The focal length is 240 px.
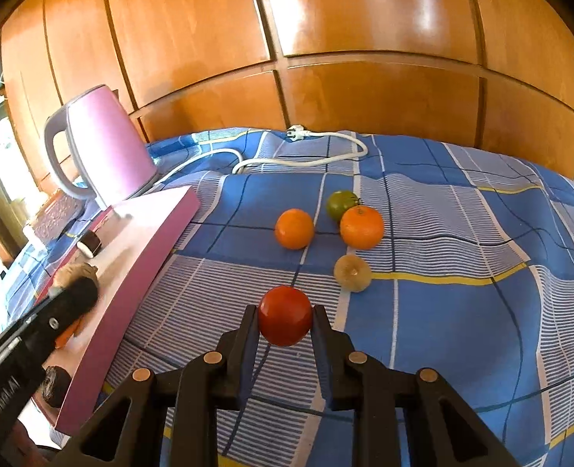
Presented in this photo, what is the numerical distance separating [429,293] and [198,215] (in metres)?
0.265

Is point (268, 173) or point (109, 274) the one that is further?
point (268, 173)

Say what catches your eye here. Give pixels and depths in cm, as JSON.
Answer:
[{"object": "red tomato", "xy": [286, 315], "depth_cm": 10.7}, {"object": "pale yellowish fruit", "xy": [352, 272], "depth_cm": 16.1}, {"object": "green fruit", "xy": [342, 204], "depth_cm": 21.8}]

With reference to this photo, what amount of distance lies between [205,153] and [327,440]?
0.518 m

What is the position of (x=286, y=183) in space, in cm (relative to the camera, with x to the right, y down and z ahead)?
(-0.1, -6.2, 29.1)

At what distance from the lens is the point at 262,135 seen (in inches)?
16.51

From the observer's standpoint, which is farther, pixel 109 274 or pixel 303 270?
pixel 109 274

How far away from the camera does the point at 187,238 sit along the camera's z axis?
0.253 meters

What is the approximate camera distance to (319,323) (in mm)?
101

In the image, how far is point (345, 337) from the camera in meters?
0.091

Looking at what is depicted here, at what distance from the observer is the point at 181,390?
0.056 m

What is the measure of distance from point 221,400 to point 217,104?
20.26 inches

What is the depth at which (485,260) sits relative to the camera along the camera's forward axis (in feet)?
0.524

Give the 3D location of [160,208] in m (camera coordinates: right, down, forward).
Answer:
(-0.176, -0.037, 0.298)

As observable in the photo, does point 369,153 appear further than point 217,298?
Yes

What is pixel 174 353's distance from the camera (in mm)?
145

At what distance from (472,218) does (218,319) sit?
0.271m

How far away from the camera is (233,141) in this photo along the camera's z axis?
1.500 ft
